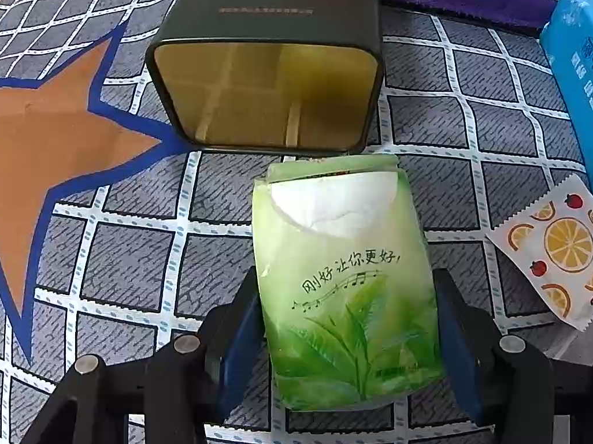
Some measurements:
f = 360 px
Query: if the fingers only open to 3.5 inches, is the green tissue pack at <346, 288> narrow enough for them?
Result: yes
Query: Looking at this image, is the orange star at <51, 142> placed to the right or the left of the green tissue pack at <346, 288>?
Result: left
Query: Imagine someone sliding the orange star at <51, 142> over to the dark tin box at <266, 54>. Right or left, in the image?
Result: right
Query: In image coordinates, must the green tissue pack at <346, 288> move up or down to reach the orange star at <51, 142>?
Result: up
